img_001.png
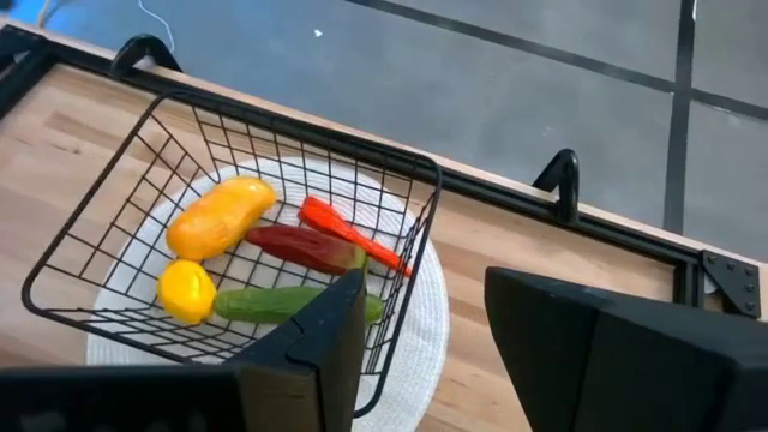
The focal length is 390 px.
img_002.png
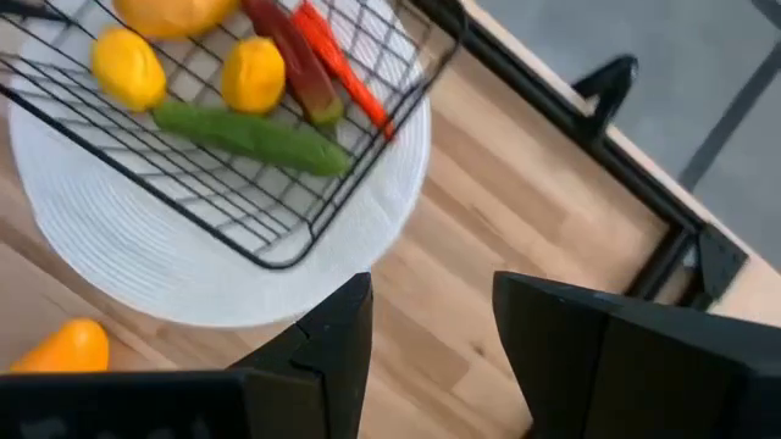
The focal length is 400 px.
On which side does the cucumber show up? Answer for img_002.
left
